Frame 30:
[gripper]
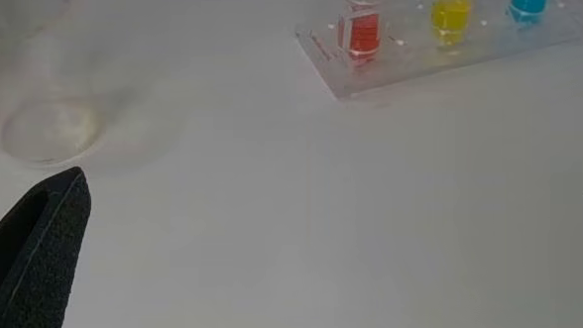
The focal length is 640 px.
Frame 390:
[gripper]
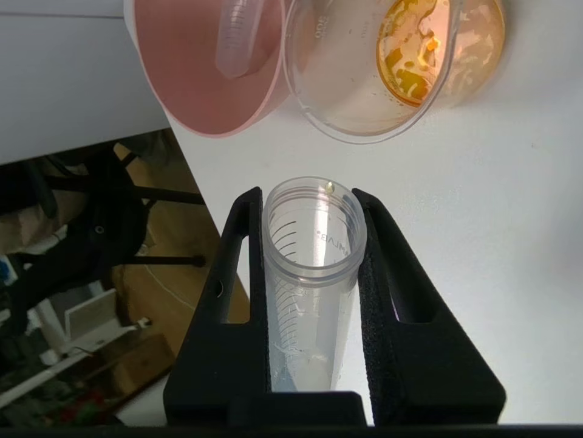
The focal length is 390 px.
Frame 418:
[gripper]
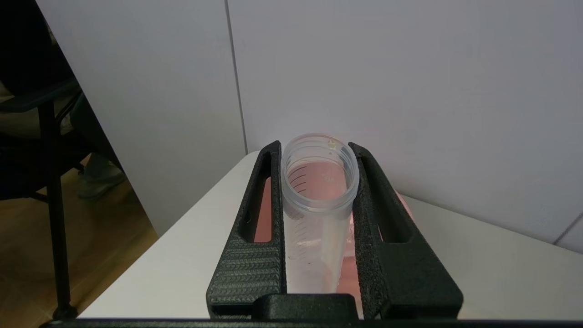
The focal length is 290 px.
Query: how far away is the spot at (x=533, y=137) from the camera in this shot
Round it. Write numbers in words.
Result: twenty-seven centimetres
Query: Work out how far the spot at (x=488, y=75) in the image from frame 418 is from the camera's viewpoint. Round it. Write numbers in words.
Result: twenty-five centimetres
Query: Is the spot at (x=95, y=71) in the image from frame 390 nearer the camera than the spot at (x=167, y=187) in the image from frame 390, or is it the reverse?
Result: the spot at (x=95, y=71) in the image from frame 390
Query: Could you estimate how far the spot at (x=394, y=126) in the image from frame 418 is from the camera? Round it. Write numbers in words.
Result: thirty-three centimetres
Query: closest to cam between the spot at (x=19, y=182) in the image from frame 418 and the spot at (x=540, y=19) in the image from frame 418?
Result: the spot at (x=540, y=19) in the image from frame 418
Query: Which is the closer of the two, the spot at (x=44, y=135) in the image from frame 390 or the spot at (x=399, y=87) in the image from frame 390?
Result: the spot at (x=399, y=87) in the image from frame 390
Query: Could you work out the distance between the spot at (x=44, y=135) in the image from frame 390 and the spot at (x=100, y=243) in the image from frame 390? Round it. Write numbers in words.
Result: fifty-five centimetres
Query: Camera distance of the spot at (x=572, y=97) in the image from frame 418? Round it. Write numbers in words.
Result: twenty-four centimetres
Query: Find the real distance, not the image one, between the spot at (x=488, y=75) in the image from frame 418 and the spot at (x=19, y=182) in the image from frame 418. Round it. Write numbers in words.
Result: one hundred fifteen centimetres
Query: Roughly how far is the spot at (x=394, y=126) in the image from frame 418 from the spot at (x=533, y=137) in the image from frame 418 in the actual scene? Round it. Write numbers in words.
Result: twelve centimetres
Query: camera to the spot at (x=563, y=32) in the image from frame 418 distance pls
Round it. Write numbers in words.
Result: twenty-two centimetres
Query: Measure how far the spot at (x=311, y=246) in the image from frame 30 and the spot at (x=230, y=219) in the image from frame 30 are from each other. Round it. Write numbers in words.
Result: five centimetres
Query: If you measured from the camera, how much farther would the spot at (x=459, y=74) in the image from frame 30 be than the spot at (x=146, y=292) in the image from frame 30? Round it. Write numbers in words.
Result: thirteen centimetres
